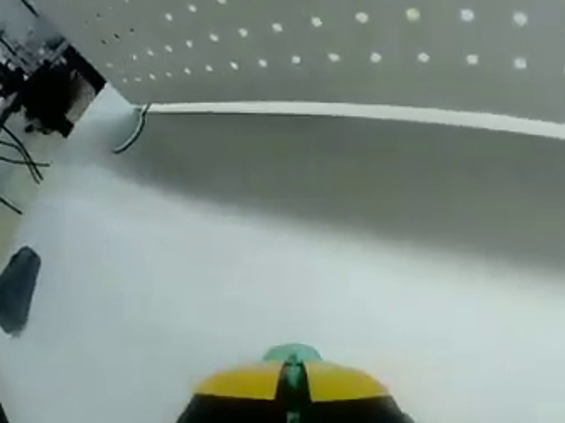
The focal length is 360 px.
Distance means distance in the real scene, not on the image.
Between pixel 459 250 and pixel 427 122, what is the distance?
0.273ft

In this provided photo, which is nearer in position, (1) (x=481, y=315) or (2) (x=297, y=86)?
(1) (x=481, y=315)

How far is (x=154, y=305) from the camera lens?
0.23 meters

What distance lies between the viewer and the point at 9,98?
1.542 ft

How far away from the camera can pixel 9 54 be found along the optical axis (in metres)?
3.04

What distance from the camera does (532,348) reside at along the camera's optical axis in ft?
0.39

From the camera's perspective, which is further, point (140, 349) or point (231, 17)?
point (140, 349)

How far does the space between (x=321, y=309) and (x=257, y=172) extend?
107mm

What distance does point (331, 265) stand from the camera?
18.5 cm

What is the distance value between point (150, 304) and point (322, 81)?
7.30 inches

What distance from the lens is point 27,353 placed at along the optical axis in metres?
0.27

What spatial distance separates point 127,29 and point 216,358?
241mm

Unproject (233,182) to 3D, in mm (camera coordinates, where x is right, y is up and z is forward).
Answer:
(-34, 20, 246)

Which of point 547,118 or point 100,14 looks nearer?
point 547,118

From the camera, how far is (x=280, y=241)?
20.6 centimetres

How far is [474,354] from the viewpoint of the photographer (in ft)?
0.43

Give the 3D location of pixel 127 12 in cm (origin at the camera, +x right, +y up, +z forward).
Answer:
(-11.3, 14.2, 21.1)

